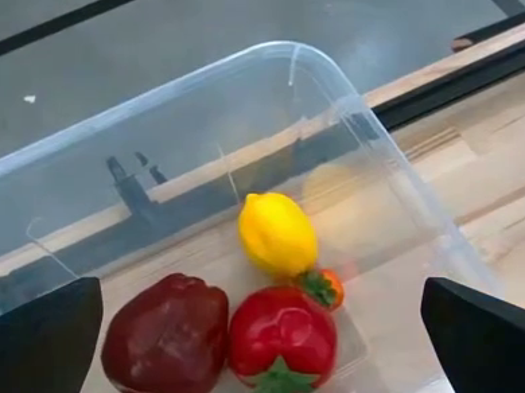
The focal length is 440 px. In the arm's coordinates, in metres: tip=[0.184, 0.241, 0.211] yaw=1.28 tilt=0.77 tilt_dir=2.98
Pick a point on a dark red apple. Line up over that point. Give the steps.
Dark red apple: at (167, 338)
Going straight down, the gripper lands at: (279, 367)
Error right in the image ≈ -0.066 m
Error up in the image ≈ 0.017 m
Image right, in the arm's axes = (cos(yaw), sin(yaw)) = (cos(1.28), sin(1.28)) = (0.287, 0.958)
Image up, in the arm's axes = (-sin(yaw), cos(yaw)) = (-0.958, 0.287)
Move = error right · image right + error up · image up = -0.066 · (0.287, 0.958) + 0.017 · (-0.958, 0.287) = (-0.035, -0.058) m
New position = tip + move = (0.184, 0.241) + (-0.035, -0.058) = (0.149, 0.183) m
Length of the move = √((-0.035)² + (-0.058)²) = 0.068 m
Already lined up (within 0.02 m)? 0.068 ≥ 0.02, so no
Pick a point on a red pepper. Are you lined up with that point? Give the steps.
Red pepper: at (282, 338)
Going straight down, the gripper lands at: (279, 367)
Error right in the image ≈ 0.002 m
Error up in the image ≈ 0.016 m
Image right, in the arm's axes = (cos(yaw), sin(yaw)) = (cos(1.28), sin(1.28)) = (0.287, 0.958)
Image up, in the arm's axes = (-sin(yaw), cos(yaw)) = (-0.958, 0.287)
Move = error right · image right + error up · image up = 0.002 · (0.287, 0.958) + 0.016 · (-0.958, 0.287) = (-0.015, 0.007) m
New position = tip + move = (0.184, 0.241) + (-0.015, 0.007) = (0.169, 0.248) m
Length of the move = √((-0.015)² + 0.007²) = 0.017 m
Lined up (within 0.02 m)? 0.017 < 0.02, so yes
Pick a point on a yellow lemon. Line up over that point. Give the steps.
Yellow lemon: at (276, 232)
Going straight down, the gripper lands at: (279, 367)
Error right in the image ≈ 0.001 m
Error up in the image ≈ 0.089 m
Image right, in the arm's axes = (cos(yaw), sin(yaw)) = (cos(1.28), sin(1.28)) = (0.287, 0.958)
Image up, in the arm's axes = (-sin(yaw), cos(yaw)) = (-0.958, 0.287)
Move = error right · image right + error up · image up = 0.001 · (0.287, 0.958) + 0.089 · (-0.958, 0.287) = (-0.085, 0.027) m
New position = tip + move = (0.184, 0.241) + (-0.085, 0.027) = (0.099, 0.268) m
Length of the move = √((-0.085)² + 0.027²) = 0.089 m
Already lined up (within 0.02 m)? 0.089 ≥ 0.02, so no
